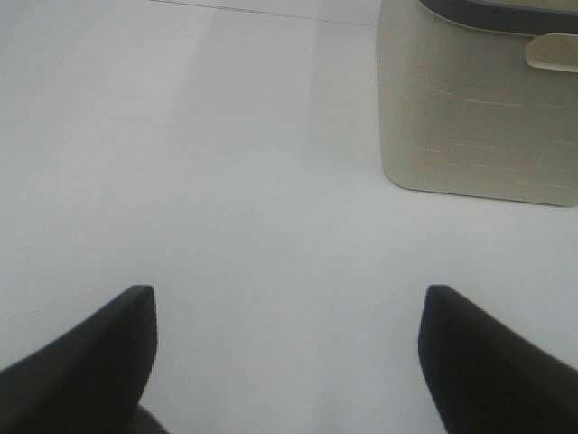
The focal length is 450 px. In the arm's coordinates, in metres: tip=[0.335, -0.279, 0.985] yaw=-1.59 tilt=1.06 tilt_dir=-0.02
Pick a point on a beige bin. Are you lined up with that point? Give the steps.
Beige bin: at (470, 118)
Where the gripper would land if lowered vertically: below the image
Offset right in the image ≈ 0.161 m
Offset up in the image ≈ 0.248 m
Image right, in the arm's axes = (cos(yaw), sin(yaw)) = (cos(-1.59), sin(-1.59)) = (-0.019, -1.000)
Image up, in the arm's axes = (-sin(yaw), cos(yaw)) = (1.000, -0.019)
Move = offset right * image right + offset up * image up = 0.161 * (-0.019, -1.000) + 0.248 * (1.000, -0.019) = (0.245, -0.166) m
Target = tip + move = (0.335, -0.279) + (0.245, -0.166) = (0.580, -0.445) m
Length of the move = sqrt(0.245^2 + (-0.166)^2) = 0.296 m
Lined up (within 0.02 m)? 0.296 >= 0.02, so no
